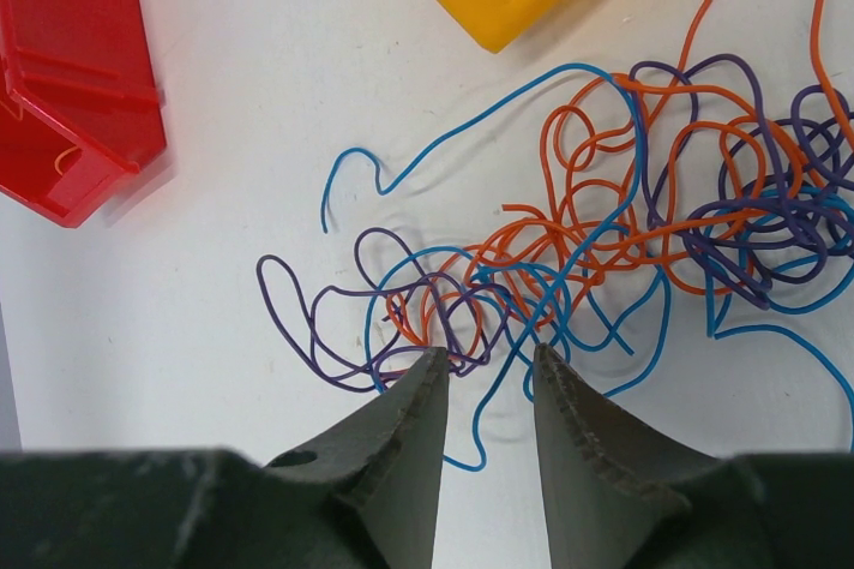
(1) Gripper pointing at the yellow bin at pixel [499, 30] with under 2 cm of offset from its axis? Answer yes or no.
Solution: No
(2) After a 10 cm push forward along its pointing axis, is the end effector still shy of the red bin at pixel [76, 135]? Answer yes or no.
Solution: Yes
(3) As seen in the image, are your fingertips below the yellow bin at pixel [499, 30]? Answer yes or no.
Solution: Yes
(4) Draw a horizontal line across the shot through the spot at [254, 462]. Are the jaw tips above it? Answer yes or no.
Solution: Yes
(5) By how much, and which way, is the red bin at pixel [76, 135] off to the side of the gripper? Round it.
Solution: Left: 24 cm
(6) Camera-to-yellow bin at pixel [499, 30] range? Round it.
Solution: About 17 cm
